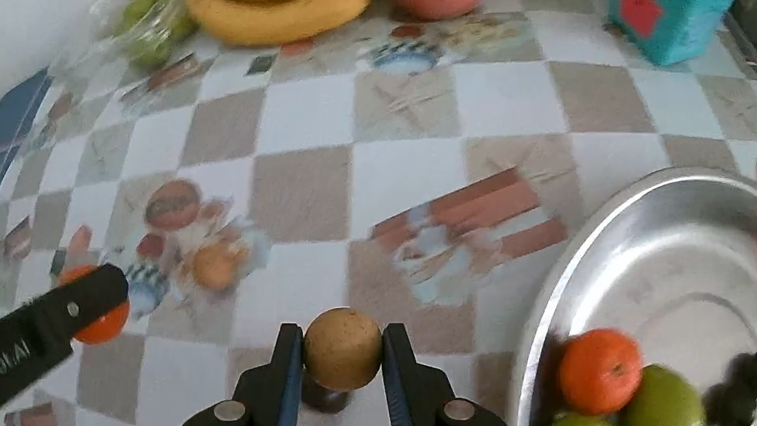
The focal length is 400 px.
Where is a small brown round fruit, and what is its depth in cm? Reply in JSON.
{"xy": [342, 348], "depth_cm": 10.7}
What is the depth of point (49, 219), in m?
0.306
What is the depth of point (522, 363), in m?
0.140
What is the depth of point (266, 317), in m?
0.213
